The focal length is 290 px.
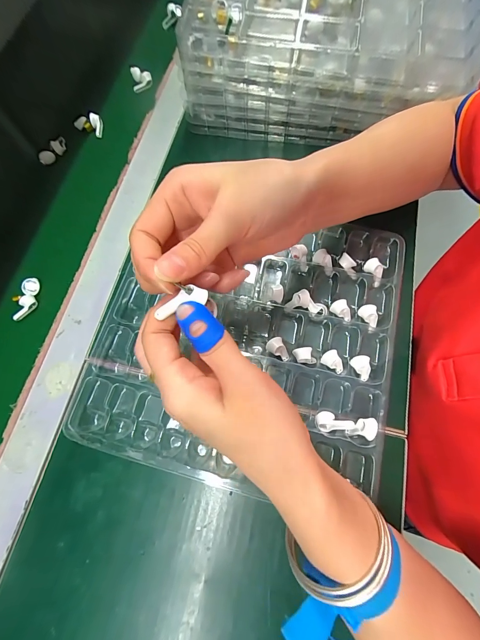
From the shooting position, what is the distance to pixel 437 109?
0.826ft

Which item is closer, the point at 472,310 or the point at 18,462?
the point at 472,310

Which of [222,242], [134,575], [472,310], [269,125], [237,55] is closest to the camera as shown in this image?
[222,242]

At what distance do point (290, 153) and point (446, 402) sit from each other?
332 mm

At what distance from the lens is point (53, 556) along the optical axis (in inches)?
9.15

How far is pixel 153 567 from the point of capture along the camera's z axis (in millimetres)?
226

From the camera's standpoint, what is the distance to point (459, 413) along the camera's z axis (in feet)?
0.624

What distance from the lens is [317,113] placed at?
1.059ft

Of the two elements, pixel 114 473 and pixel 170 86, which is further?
pixel 170 86

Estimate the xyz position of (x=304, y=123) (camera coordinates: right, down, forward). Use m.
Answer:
(0.075, -0.229, 0.336)

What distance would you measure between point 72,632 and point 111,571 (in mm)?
44

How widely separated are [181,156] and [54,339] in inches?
11.12

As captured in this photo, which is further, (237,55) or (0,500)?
(237,55)

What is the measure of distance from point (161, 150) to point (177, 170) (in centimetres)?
26.0

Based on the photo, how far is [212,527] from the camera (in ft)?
0.767

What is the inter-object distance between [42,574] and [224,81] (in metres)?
0.486

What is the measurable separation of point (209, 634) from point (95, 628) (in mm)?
85

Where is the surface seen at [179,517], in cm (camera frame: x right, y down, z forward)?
(-4.9, 16.2, 23.7)

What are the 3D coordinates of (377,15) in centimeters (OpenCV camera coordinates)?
(15.0, -33.1, 31.4)

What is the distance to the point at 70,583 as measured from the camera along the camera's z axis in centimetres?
22.7

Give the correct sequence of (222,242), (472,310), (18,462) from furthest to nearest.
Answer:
(18,462) > (472,310) > (222,242)

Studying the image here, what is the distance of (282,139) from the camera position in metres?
0.360

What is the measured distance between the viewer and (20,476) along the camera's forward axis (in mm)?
250
